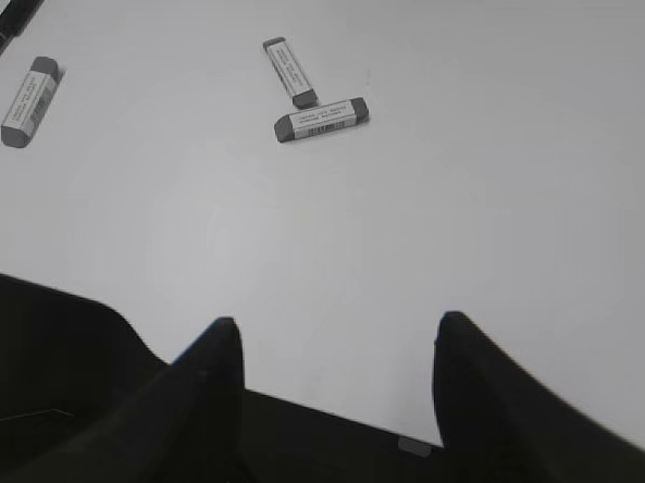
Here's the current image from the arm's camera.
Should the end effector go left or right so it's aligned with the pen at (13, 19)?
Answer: Left.
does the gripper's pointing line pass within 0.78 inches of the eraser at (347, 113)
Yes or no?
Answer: Yes.
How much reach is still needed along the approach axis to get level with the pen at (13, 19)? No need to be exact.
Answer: 0.32 meters.
